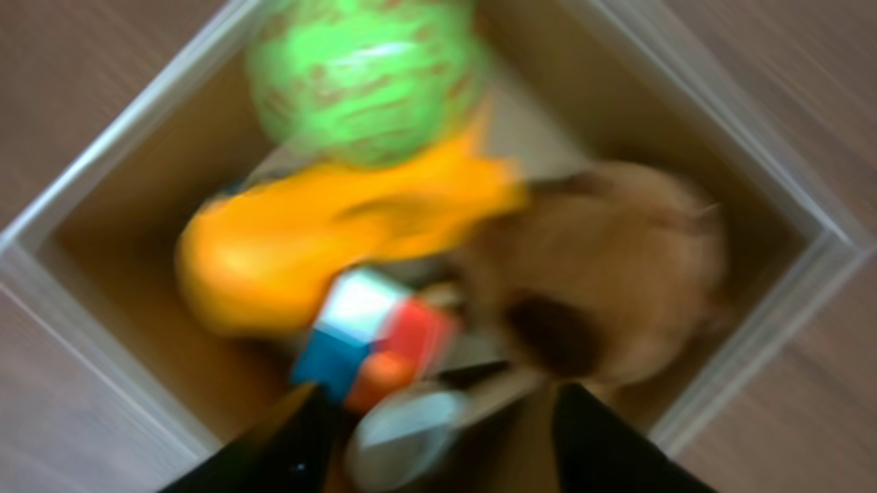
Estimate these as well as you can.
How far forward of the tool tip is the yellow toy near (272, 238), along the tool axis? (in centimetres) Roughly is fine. 8 centimetres more.
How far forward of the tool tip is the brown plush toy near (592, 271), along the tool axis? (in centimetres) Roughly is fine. 5 centimetres more.
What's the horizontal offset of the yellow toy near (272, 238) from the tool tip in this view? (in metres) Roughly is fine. My estimate is 0.06 metres left.
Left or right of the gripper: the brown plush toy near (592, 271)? I'm going with right.
